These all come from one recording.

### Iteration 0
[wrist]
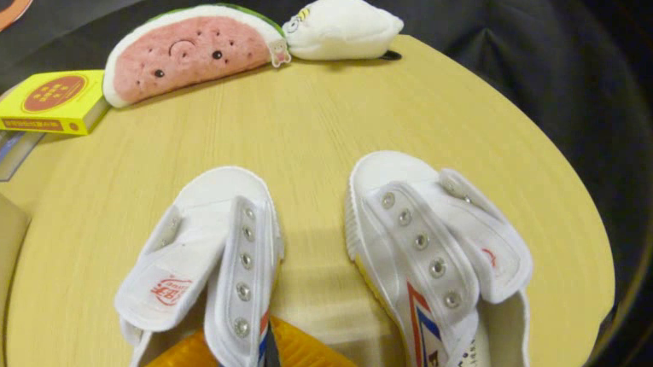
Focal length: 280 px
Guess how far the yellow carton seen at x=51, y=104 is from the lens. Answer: I'd say 26 centimetres.
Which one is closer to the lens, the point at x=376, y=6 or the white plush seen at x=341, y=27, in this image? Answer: It looks like the white plush seen at x=341, y=27 is nearer.
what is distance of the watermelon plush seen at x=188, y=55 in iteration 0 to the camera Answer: Looks like 31 centimetres.

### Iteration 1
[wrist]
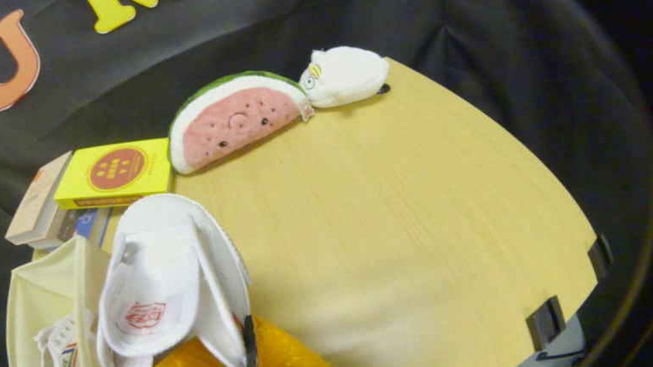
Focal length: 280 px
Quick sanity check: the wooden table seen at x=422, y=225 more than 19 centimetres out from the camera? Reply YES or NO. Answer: YES
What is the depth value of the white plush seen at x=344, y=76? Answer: 51 centimetres.
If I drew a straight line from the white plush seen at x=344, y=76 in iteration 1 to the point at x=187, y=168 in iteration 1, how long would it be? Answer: They're about 38 centimetres apart.
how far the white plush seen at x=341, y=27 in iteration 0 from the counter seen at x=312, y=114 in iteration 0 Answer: roughly 19 centimetres
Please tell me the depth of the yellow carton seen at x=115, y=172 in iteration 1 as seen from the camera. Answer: Somewhere near 43 centimetres.
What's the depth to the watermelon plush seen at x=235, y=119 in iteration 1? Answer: Roughly 47 centimetres from the viewpoint.
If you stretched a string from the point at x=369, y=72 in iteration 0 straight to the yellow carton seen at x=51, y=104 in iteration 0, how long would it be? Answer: Approximately 54 centimetres.
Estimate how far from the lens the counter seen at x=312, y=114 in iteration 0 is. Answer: The depth is 31 centimetres.
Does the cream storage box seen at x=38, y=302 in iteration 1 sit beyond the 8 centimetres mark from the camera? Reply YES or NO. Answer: YES
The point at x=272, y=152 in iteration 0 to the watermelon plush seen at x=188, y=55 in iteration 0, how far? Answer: That's roughly 23 centimetres.
